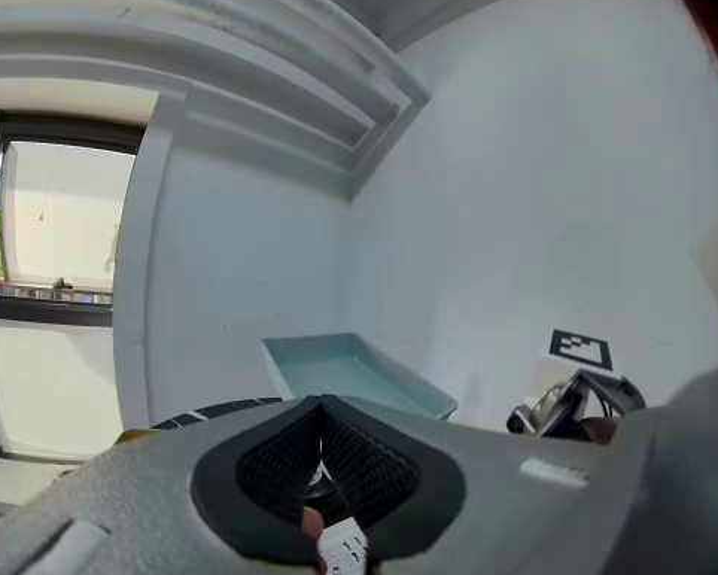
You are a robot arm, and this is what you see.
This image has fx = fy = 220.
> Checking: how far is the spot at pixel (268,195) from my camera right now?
Approximately 36.6 in.
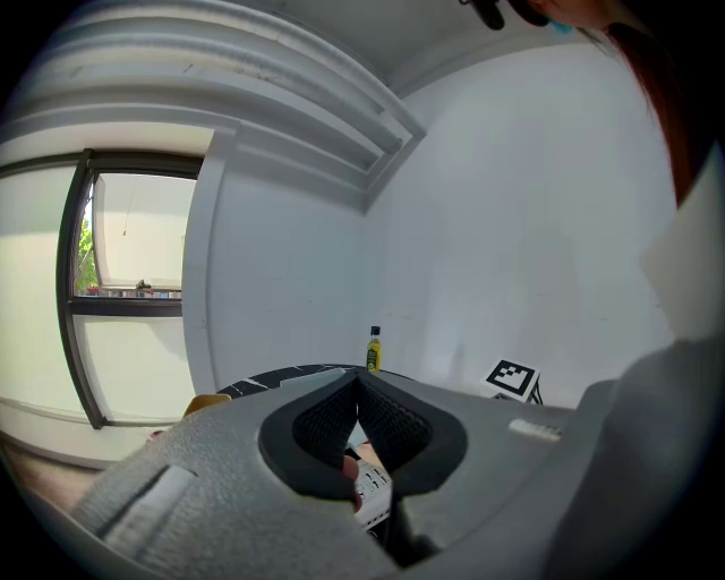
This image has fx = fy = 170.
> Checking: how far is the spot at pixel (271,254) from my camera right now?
Approximately 33.5 in.
